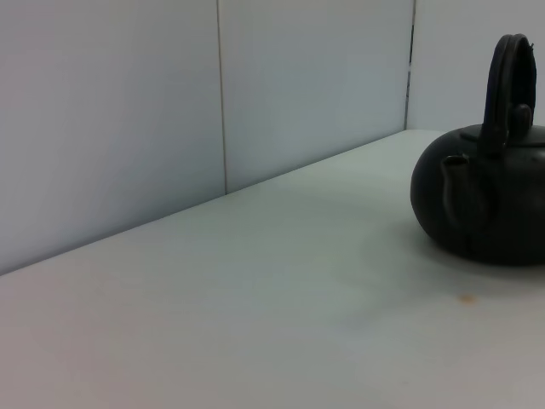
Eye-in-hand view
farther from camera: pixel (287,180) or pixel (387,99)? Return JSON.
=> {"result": "pixel (387,99)"}
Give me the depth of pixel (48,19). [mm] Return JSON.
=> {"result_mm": 377}
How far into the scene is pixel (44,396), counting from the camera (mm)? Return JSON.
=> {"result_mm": 254}
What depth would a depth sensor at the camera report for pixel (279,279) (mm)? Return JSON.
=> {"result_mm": 364}
